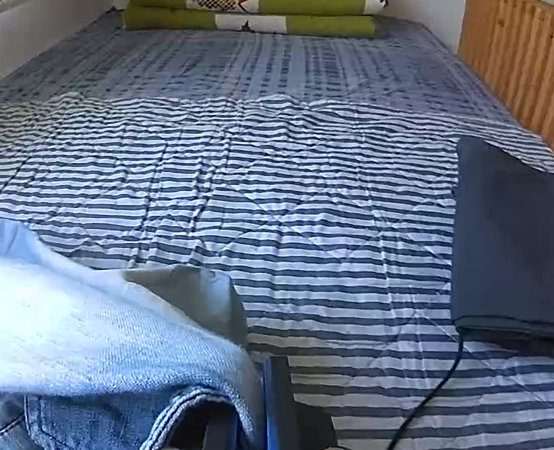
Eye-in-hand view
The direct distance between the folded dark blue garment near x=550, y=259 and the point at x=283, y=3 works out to 49.9 inches.
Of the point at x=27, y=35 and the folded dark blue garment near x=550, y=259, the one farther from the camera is the point at x=27, y=35.
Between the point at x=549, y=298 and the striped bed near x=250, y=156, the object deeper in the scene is the striped bed near x=250, y=156.
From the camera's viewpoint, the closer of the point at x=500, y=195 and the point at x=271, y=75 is the point at x=500, y=195.
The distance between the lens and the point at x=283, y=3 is 54.3 inches.
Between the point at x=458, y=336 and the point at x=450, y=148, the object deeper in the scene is the point at x=450, y=148.
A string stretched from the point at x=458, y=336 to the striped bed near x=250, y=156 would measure 16.1 inches.
